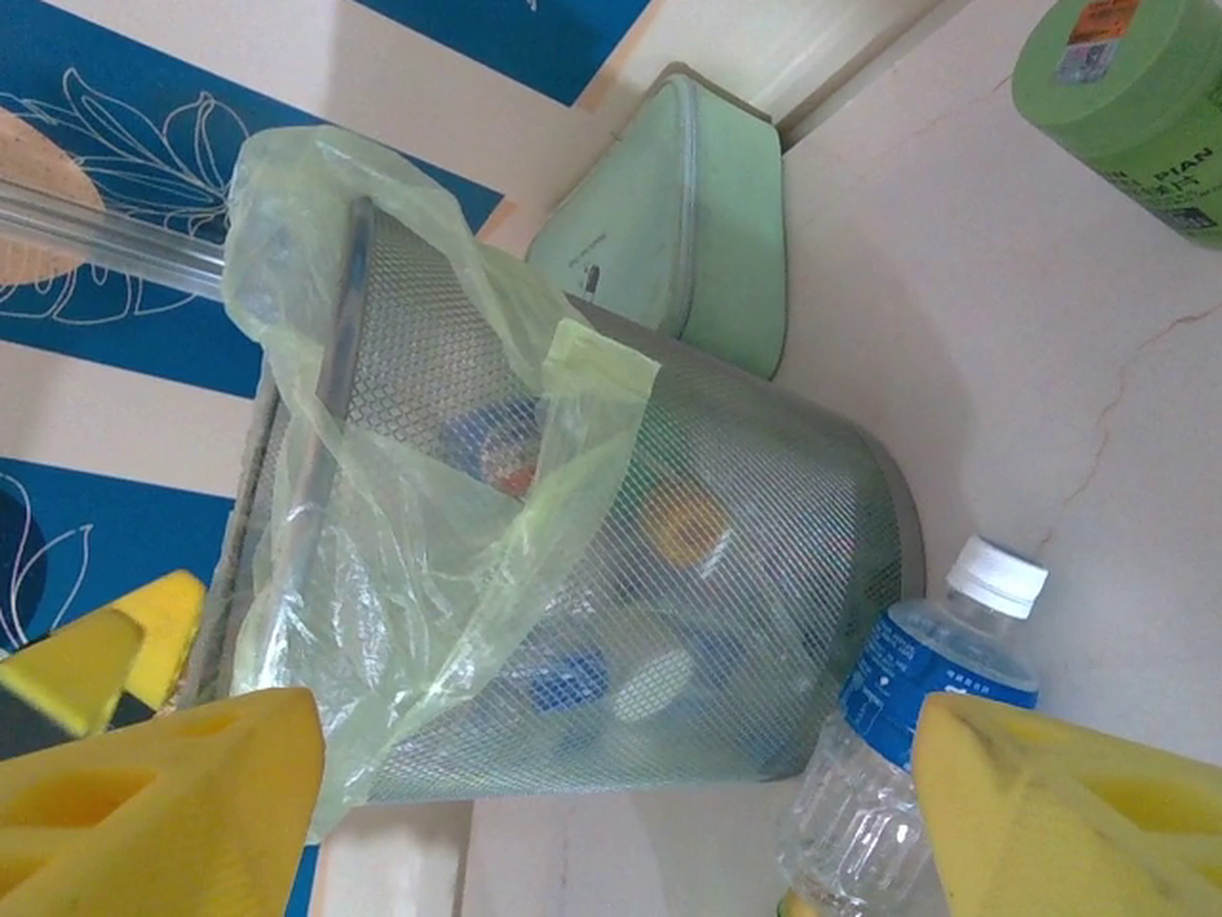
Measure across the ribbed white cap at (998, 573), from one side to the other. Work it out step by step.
Actual size ~ 2.1 cm
Opposite edges: (983, 604), (1009, 553)
Apparent size = sqrt((1009 - 983)**2 + (604 - 553)**2) = 57 px
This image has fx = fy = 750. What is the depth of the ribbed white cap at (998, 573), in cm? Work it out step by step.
Distance from the camera = focal length * actual size / apparent size = 750 * 2.1 / 57 = 27.6 cm
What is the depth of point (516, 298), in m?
0.247
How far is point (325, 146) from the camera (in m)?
0.229
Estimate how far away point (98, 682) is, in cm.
24.2
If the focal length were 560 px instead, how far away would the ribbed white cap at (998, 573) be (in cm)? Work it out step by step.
Distance from the camera = focal length * actual size / apparent size = 560 * 2.1 / 57 = 20.6 cm
